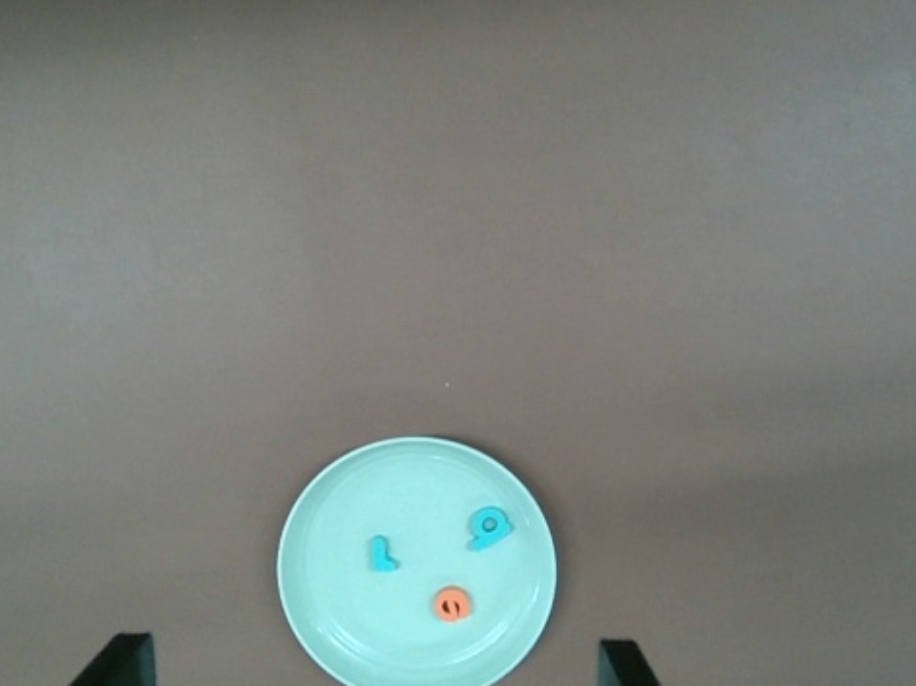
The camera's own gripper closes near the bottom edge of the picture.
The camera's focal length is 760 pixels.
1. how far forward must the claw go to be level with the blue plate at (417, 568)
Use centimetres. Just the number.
38.0
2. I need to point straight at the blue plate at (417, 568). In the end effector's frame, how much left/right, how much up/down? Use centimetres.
0.3 right and 12.3 down
